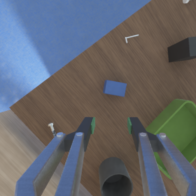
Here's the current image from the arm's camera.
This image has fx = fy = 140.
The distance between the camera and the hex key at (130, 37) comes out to 37.5cm.
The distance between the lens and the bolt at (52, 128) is 37.8cm.
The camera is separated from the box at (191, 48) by 30.2cm.
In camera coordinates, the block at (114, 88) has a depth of 34.1cm.
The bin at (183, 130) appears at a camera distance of 41.1cm.
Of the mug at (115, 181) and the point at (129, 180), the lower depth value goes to the point at (129, 180).
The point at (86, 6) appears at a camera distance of 124.4cm.
